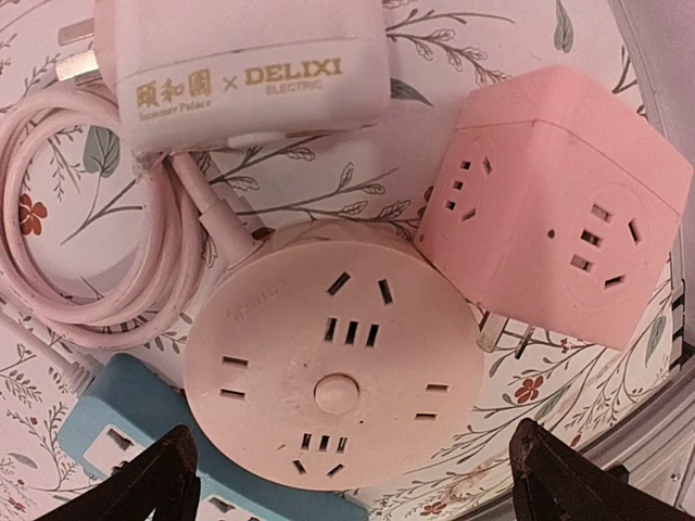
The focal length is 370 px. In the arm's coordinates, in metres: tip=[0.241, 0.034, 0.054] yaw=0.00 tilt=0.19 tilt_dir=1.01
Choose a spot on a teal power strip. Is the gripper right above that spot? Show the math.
Teal power strip: pixel (126, 398)
Where the gripper would land: (346, 404)
Offset right in the image ≈ -0.082 m
Offset up in the image ≈ -0.004 m
Image right, in the arm's axes = (cos(yaw), sin(yaw)) = (cos(0.00), sin(0.00)) = (1.000, 0.000)
Image up, in the arm's axes = (-sin(yaw), cos(yaw)) = (0.000, 1.000)
Move = offset right × image right + offset up × image up = -0.082 × (1.000, 0.000) + (-0.004) × (0.000, 1.000) = (-0.082, -0.004) m
Target = tip + move = (0.241, 0.034) + (-0.082, -0.004) = (0.159, 0.030) m
Distance to move = √((-0.082)² + (-0.004)²) = 0.082 m
Lined up (within 0.02 m)? 0.082 ≥ 0.02, so no
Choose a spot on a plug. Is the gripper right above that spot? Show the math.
Plug: pixel (551, 221)
Where the gripper would land: (346, 404)
Offset right in the image ≈ 0.042 m
Offset up in the image ≈ 0.063 m
Image right, in the arm's axes = (cos(yaw), sin(yaw)) = (cos(0.00), sin(0.00)) = (1.000, 0.000)
Image up, in the arm's axes = (-sin(yaw), cos(yaw)) = (0.000, 1.000)
Move = offset right × image right + offset up × image up = 0.042 × (1.000, 0.000) + 0.063 × (0.000, 1.000) = (0.042, 0.063) m
Target = tip + move = (0.241, 0.034) + (0.042, 0.063) = (0.283, 0.097) m
Distance to move = √(0.042² + 0.063²) = 0.076 m
Lined up (within 0.02 m)? 0.076 ≥ 0.02, so no
